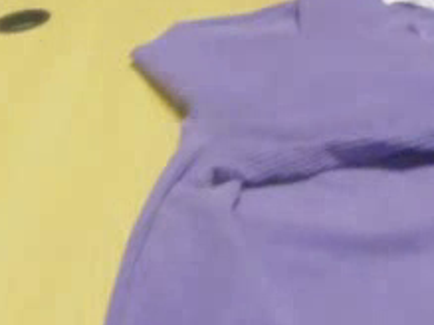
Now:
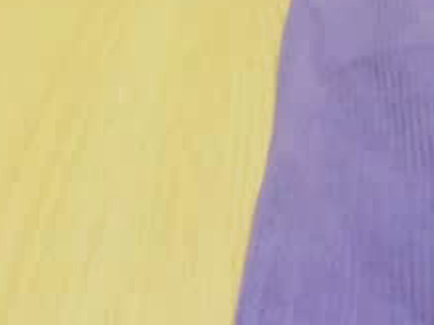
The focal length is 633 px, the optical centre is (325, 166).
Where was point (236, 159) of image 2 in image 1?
out of view
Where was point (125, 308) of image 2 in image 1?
out of view
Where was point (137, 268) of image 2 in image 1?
out of view
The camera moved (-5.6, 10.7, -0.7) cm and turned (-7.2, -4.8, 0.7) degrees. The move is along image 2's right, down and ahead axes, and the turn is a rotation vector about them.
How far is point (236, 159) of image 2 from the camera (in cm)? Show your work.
Match in image 1: out of view, so can't triangulate
Depth by eye ~ 25.2 cm
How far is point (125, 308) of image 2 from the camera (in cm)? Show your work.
Match in image 1: out of view, so can't triangulate
Depth by eye ~ 20.0 cm
